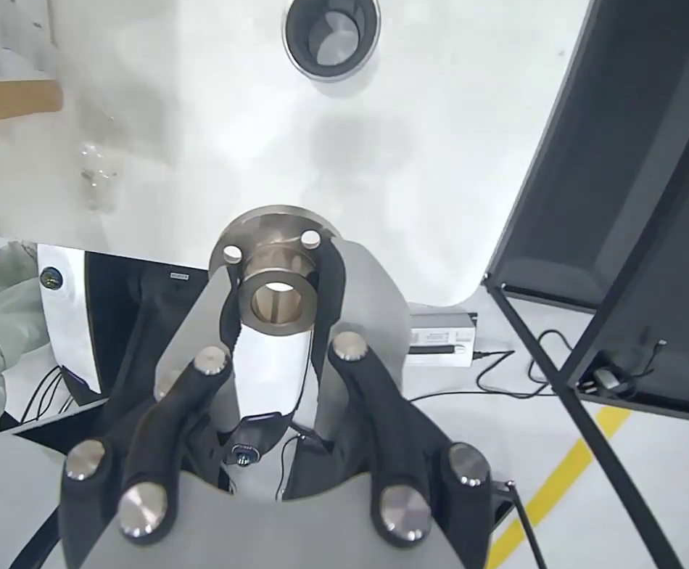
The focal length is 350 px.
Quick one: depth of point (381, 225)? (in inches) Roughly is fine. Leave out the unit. 12
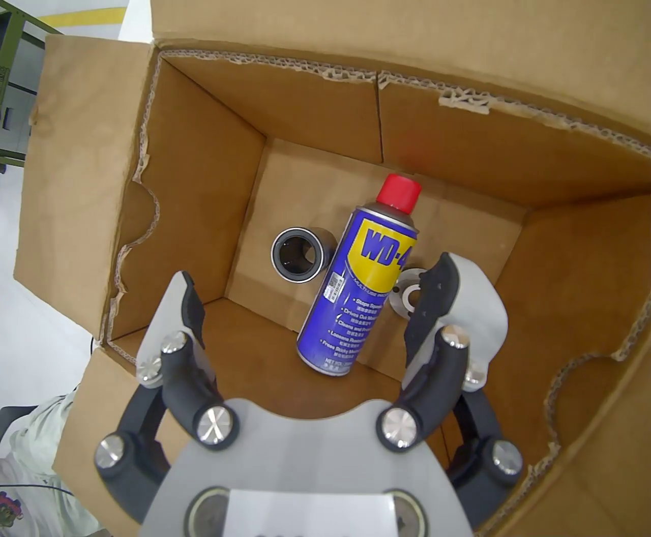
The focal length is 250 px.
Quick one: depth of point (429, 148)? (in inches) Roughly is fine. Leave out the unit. 7
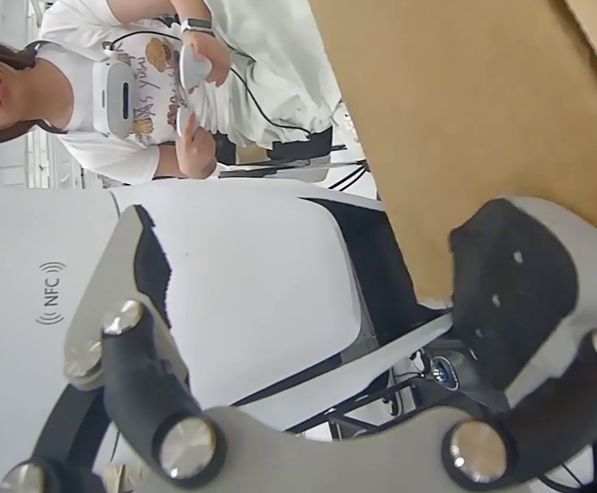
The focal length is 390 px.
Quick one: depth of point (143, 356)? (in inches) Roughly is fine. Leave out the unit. 3
